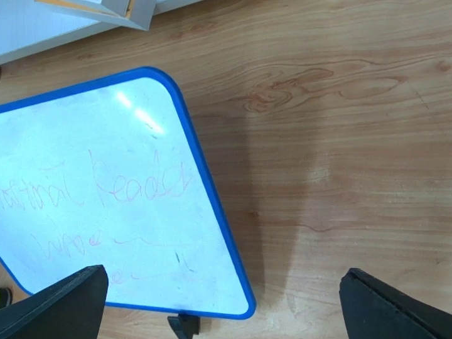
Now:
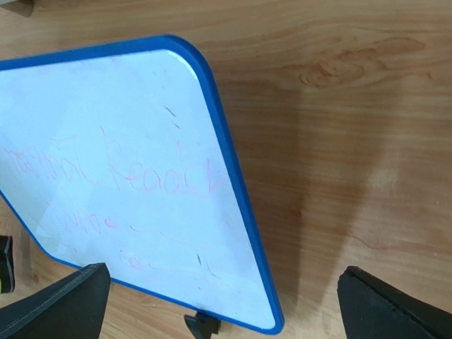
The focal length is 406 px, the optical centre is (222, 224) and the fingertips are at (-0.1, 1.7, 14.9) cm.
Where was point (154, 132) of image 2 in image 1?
[135, 145]
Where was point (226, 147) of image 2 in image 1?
[195, 148]
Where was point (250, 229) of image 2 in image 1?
[220, 217]
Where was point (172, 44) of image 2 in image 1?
[148, 73]
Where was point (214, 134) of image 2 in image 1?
[185, 138]
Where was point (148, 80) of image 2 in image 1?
[130, 103]
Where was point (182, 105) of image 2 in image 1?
[158, 118]
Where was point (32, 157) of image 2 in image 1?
[20, 191]
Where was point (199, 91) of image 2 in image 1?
[172, 105]
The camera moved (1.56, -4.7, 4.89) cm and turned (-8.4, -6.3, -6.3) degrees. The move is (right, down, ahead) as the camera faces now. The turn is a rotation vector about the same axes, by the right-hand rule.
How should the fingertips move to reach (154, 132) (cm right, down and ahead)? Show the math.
Match in image 1: (135, 145)
Lens distortion: small
Corrected for the turn = (135, 145) rotated by (8.4, 6.3, 6.3) degrees = (191, 76)
Disparity in y = 76 - 132 = -56 px
Pixels from centre = 76 - 224 = -148 px
Depth = (focal length * move down - pixels from centre * move ahead) / disparity = (406 * (-4.7) - (-148) * 4.89) / (-56) = (-1908.2 - (-723.72)) / (-56) = -1184.48 / (-56) = 21.2 cm
Right of the camera = (x - centre x) * depth / focal length = (154 - 222) * 21.2 / 406 = -3.6 cm
Down from the camera = (y - centre y) * depth / focal length = (132 - 224) * 21.2 / 406 = -4.8 cm
Offset = (right, down, depth) - fingertips = (-3.6, -4.8, 21.2) - (-0.1, 1.7, 14.9) = (-3.5, -6.5, 6.3) cm
Between the fingers? no
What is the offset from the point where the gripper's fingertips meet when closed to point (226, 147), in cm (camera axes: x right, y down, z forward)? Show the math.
Match in image 1: (195, 148)
Lens distortion: small
Corrected for the turn = (195, 148) rotated by (8.4, 6.3, 6.3) degrees = (252, 84)
Disparity in y = 84 - 147 = -63 px
Pixels from centre = 84 - 224 = -140 px
Depth = (focal length * move down - pixels from centre * move ahead) / disparity = (406 * (-4.7) - (-140) * 4.89) / (-63) = (-1908.2 - (-684.6)) / (-63) = -1223.6 / (-63) = 19.4 cm
Right of the camera = (x - centre x) * depth / focal length = (226 - 222) * 19.4 / 406 = 0.2 cm
Down from the camera = (y - centre y) * depth / focal length = (147 - 224) * 19.4 / 406 = -3.7 cm
Offset = (right, down, depth) - fingertips = (0.2, -3.7, 19.4) - (-0.1, 1.7, 14.9) = (0.3, -5.4, 4.5) cm
Between the fingers? no
